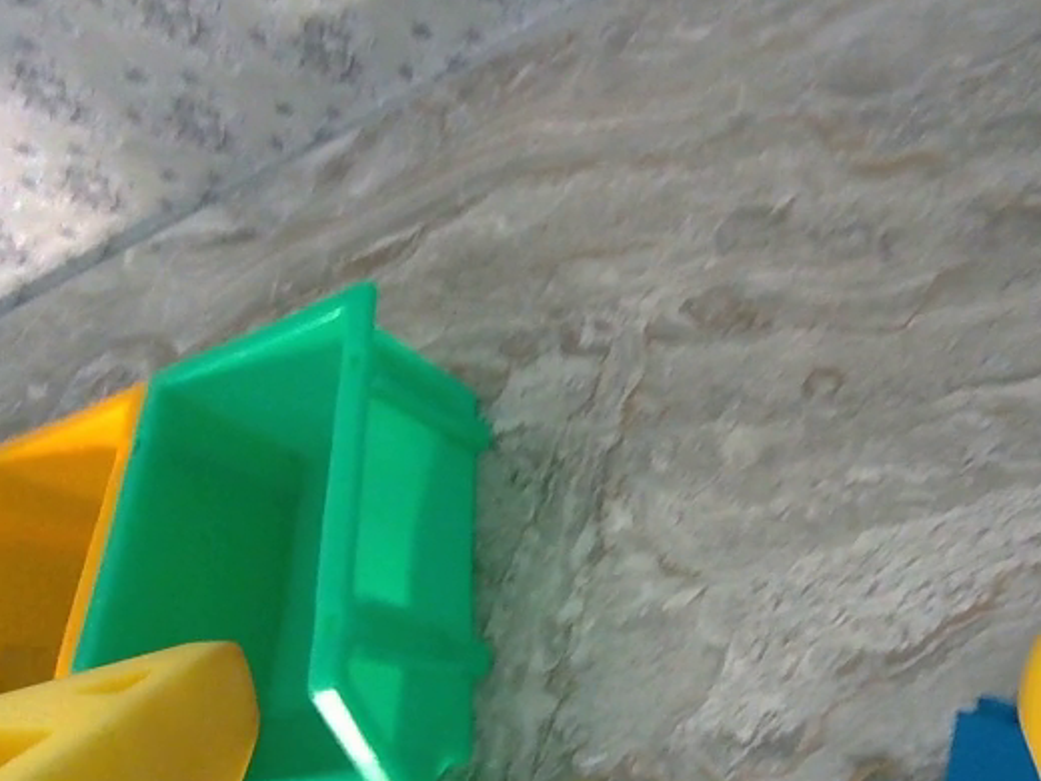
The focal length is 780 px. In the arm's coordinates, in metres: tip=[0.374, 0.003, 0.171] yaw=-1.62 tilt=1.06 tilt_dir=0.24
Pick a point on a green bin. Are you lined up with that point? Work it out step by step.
Green bin: pixel (421, 499)
Spot straight below the gripper: (897, 769)
Offset right in the picture ≈ -0.145 m
Offset up in the picture ≈ 0.093 m
Picture right, in the arm's axes = (cos(yaw), sin(yaw)) = (cos(-1.62), sin(-1.62)) = (-0.049, -0.999)
Picture up, in the arm's axes = (-sin(yaw), cos(yaw)) = (0.999, -0.049)
Move = offset right × picture right + offset up × picture up = -0.145 × (-0.049, -0.999) + 0.093 × (0.999, -0.049) = (0.100, 0.140) m
New position = tip + move = (0.374, 0.003) + (0.100, 0.140) = (0.474, 0.143) m
Distance to move = √(0.100² + 0.140²) = 0.172 m
Lined up (within 0.02 m)? 0.172 ≥ 0.02, so no
